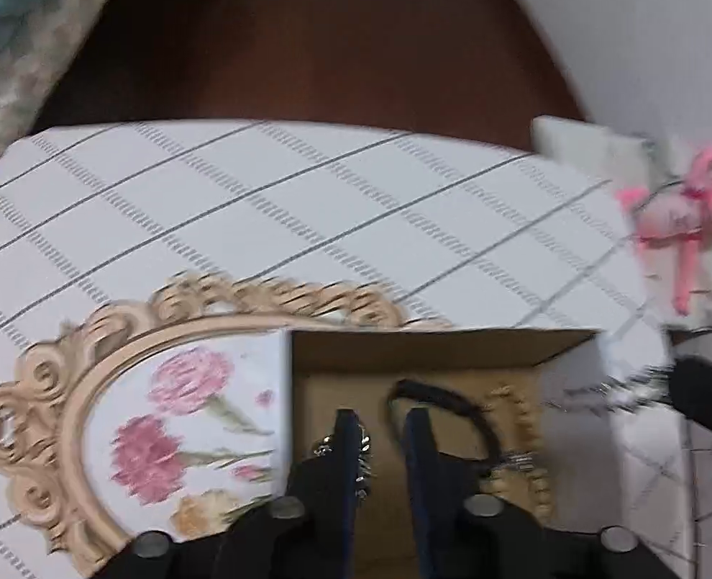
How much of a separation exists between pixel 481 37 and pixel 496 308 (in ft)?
4.049

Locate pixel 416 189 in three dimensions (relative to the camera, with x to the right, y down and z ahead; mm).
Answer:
(43, -73, 312)

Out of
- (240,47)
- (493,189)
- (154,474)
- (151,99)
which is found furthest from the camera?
(240,47)

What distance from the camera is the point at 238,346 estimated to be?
0.243m

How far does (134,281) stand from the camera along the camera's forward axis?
24.4 centimetres

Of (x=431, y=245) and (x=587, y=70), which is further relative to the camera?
(x=587, y=70)

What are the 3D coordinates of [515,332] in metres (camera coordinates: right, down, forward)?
(0.077, 0.021, 0.204)

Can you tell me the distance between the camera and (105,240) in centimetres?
25.0

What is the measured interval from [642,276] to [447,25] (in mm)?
1160

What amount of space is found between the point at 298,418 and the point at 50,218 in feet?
0.706

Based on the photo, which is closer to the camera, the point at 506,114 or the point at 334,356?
the point at 334,356

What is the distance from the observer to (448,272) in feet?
0.950

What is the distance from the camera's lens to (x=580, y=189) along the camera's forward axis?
13.91 inches

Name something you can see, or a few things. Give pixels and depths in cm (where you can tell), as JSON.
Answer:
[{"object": "wooden bead bracelet", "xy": [526, 443]}, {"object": "white checked tablecloth", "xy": [299, 205], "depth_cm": 28.7}, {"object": "black bracelet", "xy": [443, 403]}, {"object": "open cardboard box", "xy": [443, 346], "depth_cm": 21.3}, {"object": "silver chain", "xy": [363, 464]}]

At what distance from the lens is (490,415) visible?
9.91 inches

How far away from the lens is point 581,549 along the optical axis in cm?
6.2

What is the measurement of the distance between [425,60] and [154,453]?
1.139m

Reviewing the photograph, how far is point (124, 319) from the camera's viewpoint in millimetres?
234
